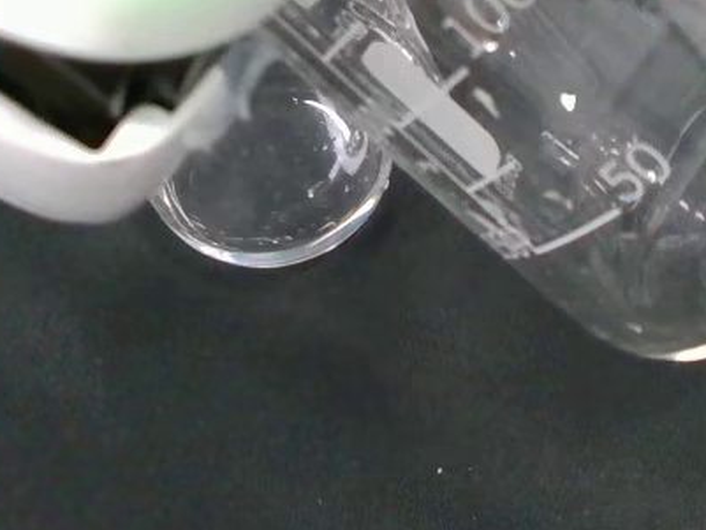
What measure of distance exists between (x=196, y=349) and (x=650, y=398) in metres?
0.10

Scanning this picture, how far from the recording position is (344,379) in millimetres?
248

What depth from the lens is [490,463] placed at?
0.23 metres

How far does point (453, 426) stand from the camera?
0.24m

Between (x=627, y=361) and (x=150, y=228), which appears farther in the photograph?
(x=150, y=228)

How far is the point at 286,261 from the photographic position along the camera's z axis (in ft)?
0.85

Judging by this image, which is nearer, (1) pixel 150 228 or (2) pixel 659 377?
(2) pixel 659 377

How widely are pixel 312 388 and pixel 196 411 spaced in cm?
2.8

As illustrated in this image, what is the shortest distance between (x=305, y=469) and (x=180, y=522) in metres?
0.03

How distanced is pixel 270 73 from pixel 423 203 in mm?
53

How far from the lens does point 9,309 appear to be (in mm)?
267

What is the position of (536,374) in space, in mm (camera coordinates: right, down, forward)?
(41, 25, 242)

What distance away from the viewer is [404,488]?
0.773ft

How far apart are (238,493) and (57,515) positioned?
0.04 m

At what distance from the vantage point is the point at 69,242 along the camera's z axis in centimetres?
27.2

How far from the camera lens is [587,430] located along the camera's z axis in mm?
235

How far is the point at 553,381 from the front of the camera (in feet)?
0.79

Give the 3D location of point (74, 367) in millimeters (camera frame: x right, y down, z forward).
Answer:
(-67, 25, 258)

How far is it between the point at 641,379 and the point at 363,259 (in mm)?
70

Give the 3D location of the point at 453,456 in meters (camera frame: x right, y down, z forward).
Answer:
(0.022, 0.043, 0.237)
